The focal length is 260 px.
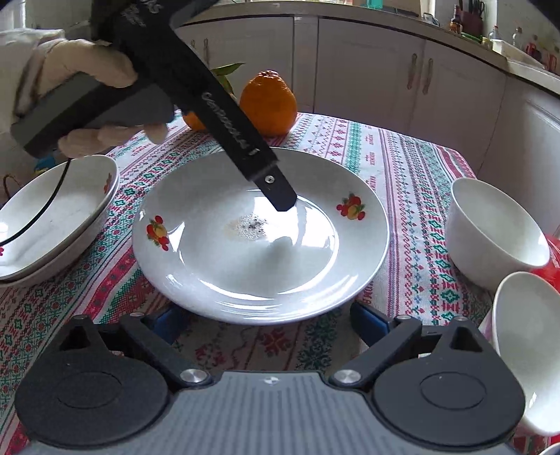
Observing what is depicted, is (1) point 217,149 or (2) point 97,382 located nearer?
(2) point 97,382

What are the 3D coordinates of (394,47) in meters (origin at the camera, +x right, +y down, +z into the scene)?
(0.430, -0.674, 0.647)

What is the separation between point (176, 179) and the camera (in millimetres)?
212

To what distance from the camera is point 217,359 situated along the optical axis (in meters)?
0.134

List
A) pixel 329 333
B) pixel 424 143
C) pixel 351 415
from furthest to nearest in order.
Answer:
pixel 424 143 → pixel 329 333 → pixel 351 415

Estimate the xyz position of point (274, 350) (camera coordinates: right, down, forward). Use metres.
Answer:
(0.002, 0.063, 0.139)

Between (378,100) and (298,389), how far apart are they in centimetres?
102.0

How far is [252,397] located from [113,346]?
0.062m

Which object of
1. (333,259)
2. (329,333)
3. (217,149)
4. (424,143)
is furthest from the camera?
(424,143)

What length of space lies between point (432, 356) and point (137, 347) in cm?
9.0

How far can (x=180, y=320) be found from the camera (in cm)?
12.1

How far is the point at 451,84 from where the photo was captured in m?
0.655

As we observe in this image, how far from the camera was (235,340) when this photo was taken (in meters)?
0.144

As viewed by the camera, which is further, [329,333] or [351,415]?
[329,333]

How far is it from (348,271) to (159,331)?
11.7cm

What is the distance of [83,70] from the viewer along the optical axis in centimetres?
10.3

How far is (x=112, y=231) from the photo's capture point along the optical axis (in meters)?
0.207

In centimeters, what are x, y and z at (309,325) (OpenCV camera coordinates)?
(2.3, 5.2, 15.1)

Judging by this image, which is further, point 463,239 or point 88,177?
point 88,177

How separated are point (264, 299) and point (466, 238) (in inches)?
5.92

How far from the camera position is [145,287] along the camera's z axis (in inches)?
6.59

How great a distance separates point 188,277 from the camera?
0.547 feet

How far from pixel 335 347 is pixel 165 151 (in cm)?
31.6
